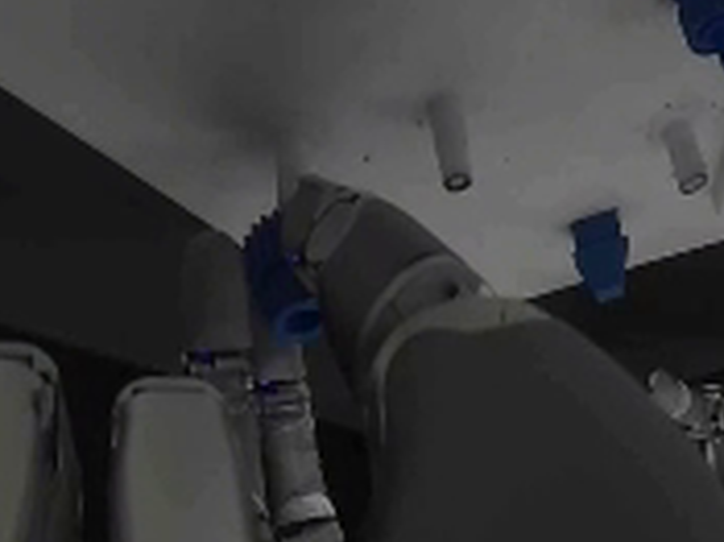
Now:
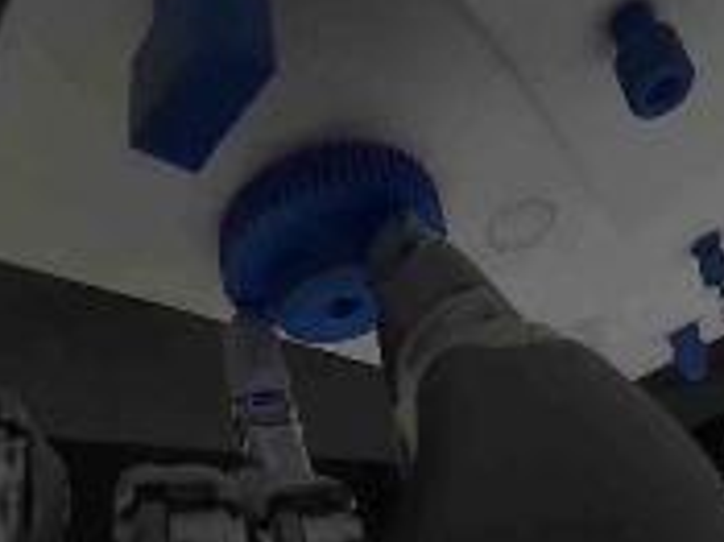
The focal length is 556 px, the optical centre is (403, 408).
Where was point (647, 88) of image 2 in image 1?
moved
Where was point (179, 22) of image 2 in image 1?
moved
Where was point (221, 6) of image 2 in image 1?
moved
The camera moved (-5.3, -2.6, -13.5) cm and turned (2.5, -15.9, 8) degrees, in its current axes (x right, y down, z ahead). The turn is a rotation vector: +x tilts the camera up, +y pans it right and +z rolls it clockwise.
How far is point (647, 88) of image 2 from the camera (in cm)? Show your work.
Match in image 1: it moved, so can't triangulate
Depth ~ 8.8 cm
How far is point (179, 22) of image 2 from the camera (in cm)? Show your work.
Match in image 1: it moved, so can't triangulate
Depth ~ 7.0 cm
